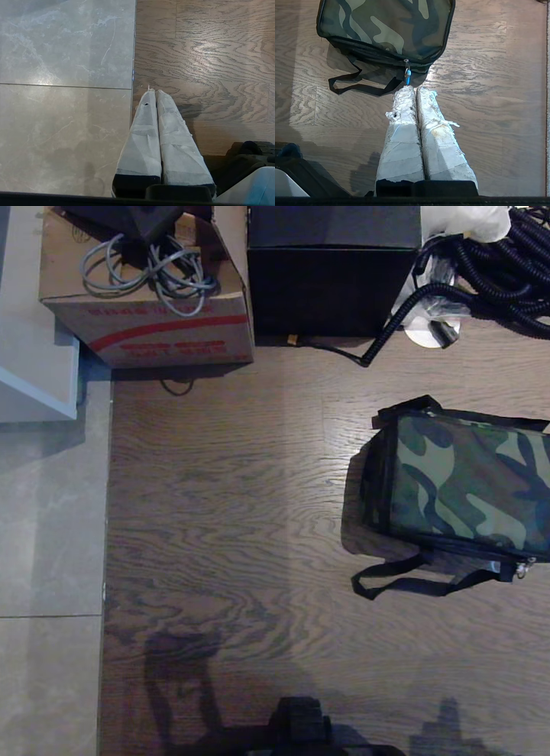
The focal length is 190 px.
Tell me the distance between the camera and pixel (372,140). (in inches) A rough figure will do. 23 inches
Which is closer to the camera if you compare pixel (286,28) and pixel (350,54)? Pixel (350,54)
What's the depth to the wood-grain plank floor near (487,85)? (in inches) A rough figure will do. 24 inches
what depth is pixel (426,18) at
(in inches) A rough figure will do. 17 inches
So is pixel (292,133) further from the camera than 40 inches, would you say? (yes/no) No
Checking: how far is pixel (534,88) from my camera right now? (in inches) A rough figure will do. 25 inches
Estimate how far from the lens pixel (453,47) is. (in inches) A rough figure will do. 24 inches
